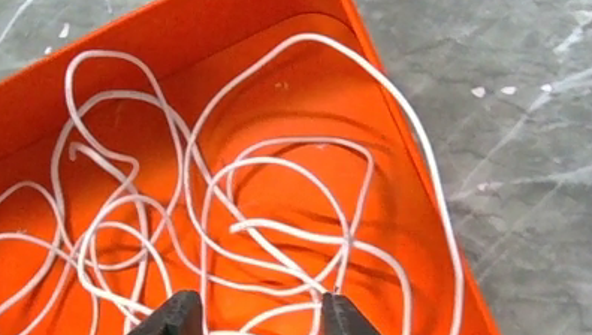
In three-dimensional space, how far apart are pixel [135, 316] and pixel [501, 231]? (in centimetres) No need to be exact. Don't use digits.
Fourteen centimetres.
Estimate the distance between the camera and pixel [171, 260]. (in centimetres) No need to be exact. Don't use digits.
Twenty-five centimetres.
Am I right that pixel [583, 5] is closer to the camera than pixel [8, 47], or not? Answer yes or no.
Yes.
Could you work out the distance between pixel [485, 75] and pixel [8, 47]? (in centimetres) No need to be exact. Don't use digits.
Twenty centimetres.
If I'm looking through this camera, how far away is pixel [501, 231]? (in centimetres) No need to be exact. Don't use digits.
Twenty-four centimetres.
Let me know whether pixel [135, 316] is farther from the camera than 30 centimetres. Answer yes or no.
No.
